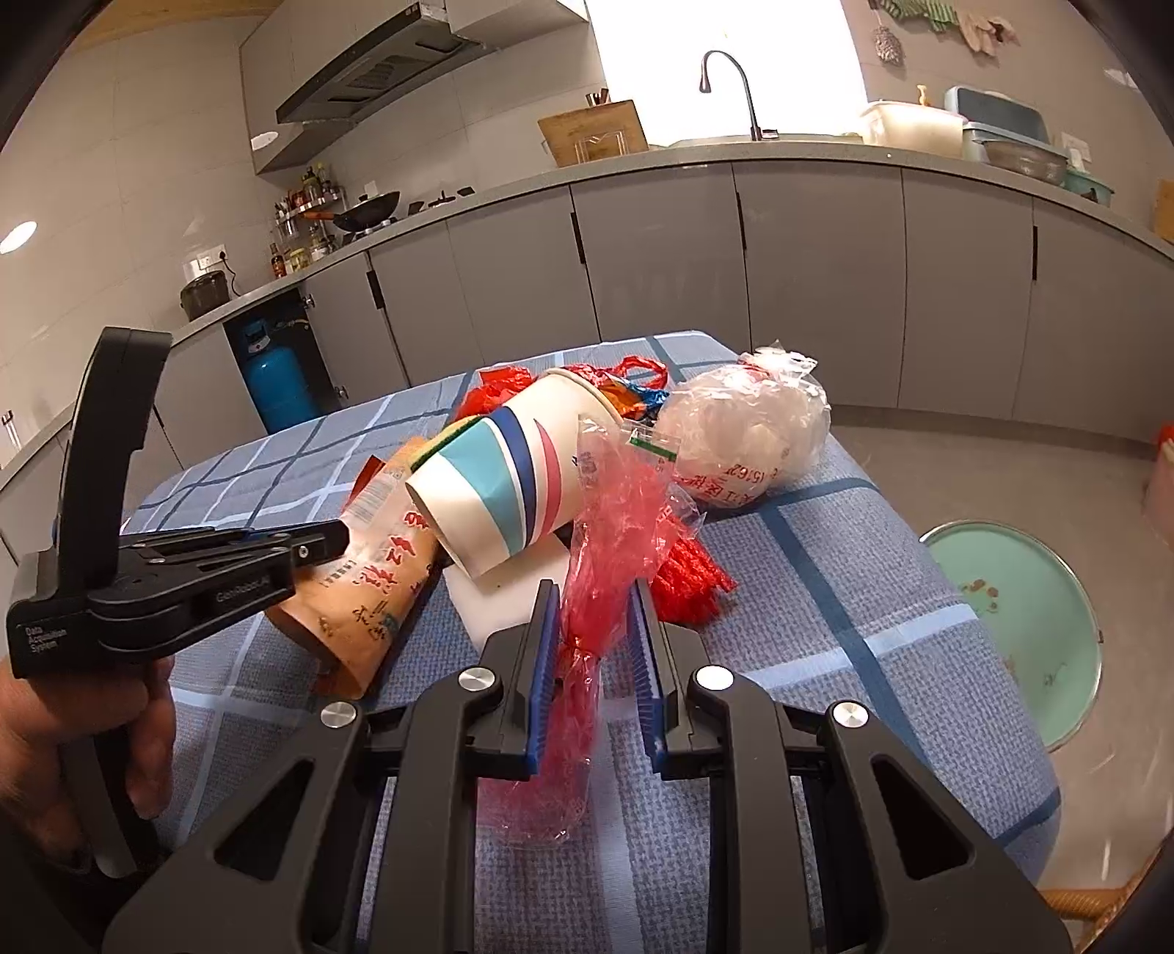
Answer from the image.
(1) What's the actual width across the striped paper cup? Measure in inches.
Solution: Maybe 2in.
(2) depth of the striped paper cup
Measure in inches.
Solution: It's about 7in away.
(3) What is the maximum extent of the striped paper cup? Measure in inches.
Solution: 3in end to end.
